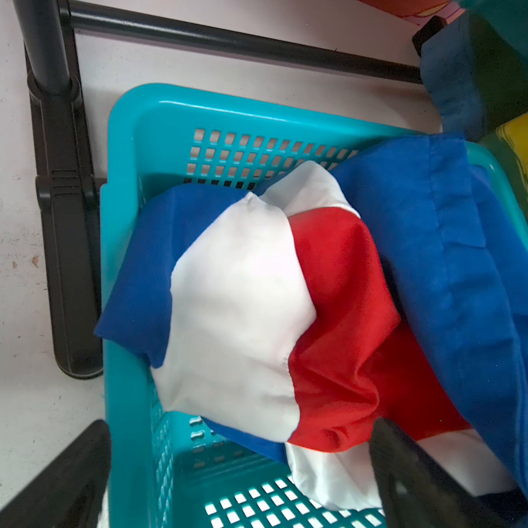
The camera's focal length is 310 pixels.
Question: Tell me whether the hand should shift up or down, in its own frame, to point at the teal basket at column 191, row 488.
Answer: Down

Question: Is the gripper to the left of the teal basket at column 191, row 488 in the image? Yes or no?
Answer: No

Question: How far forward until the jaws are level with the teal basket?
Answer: 6.1 cm

